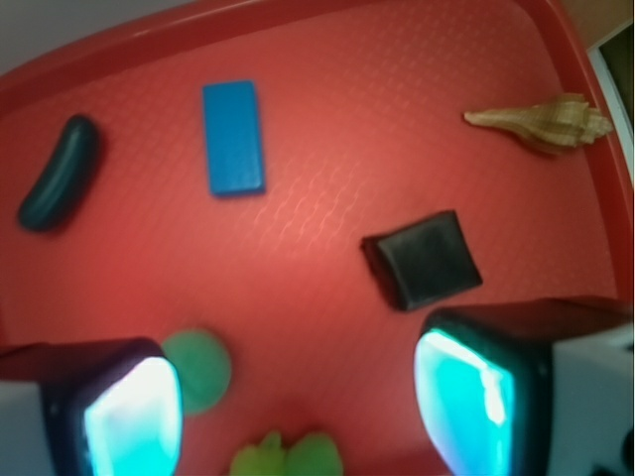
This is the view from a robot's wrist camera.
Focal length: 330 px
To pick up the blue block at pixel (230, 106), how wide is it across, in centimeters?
3 centimeters.
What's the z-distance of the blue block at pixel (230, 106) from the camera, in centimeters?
17 centimeters.
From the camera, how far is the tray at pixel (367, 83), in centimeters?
19 centimeters.
